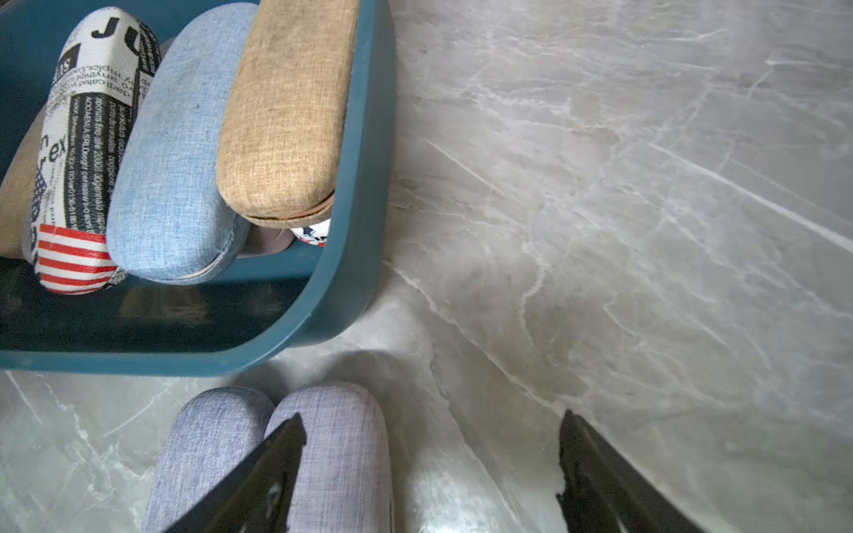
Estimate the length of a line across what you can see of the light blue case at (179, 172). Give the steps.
Real size: about 14.0 cm
Opposite edges: (176, 283), (184, 28)
Apparent size = sqrt((184 - 176)^2 + (283 - 28)^2) = 255 px
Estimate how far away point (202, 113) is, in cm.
14.4
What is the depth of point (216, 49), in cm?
15.8
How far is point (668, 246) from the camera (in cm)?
14.5
